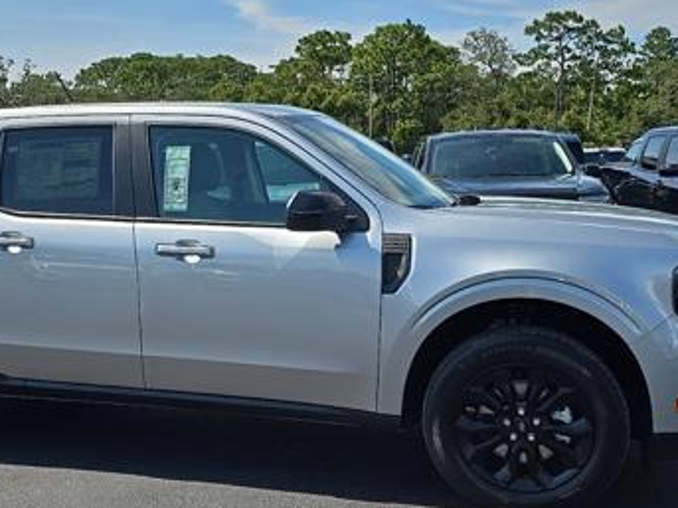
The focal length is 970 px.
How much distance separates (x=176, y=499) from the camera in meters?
4.48

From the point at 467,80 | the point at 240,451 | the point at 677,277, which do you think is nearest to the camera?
the point at 677,277

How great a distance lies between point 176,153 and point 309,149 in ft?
2.25

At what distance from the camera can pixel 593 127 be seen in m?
73.7

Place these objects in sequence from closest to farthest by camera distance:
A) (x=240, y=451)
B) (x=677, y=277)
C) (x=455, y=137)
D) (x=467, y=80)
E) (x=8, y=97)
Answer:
(x=677, y=277) < (x=240, y=451) < (x=455, y=137) < (x=8, y=97) < (x=467, y=80)

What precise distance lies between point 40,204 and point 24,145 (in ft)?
1.18

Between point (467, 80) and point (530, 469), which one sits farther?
point (467, 80)

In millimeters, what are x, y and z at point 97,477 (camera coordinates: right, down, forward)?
(-1223, 1135, 4768)

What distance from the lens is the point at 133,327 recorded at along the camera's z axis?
4.68m

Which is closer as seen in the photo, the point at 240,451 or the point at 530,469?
the point at 530,469

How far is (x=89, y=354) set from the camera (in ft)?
15.7

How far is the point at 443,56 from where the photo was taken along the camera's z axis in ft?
241

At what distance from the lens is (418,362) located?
4464mm

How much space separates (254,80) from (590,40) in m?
28.0

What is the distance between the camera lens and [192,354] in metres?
4.62

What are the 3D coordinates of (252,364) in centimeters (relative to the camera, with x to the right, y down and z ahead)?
(-41, 52, 453)

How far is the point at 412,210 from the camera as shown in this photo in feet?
14.7

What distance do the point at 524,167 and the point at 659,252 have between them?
22.2 ft

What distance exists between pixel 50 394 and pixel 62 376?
138 millimetres

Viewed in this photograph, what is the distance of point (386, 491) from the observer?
15.3 feet

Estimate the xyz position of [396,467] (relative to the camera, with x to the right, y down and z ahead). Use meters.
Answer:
(0.30, 1.11, 5.04)

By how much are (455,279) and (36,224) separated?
213 centimetres

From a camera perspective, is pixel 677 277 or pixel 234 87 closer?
pixel 677 277
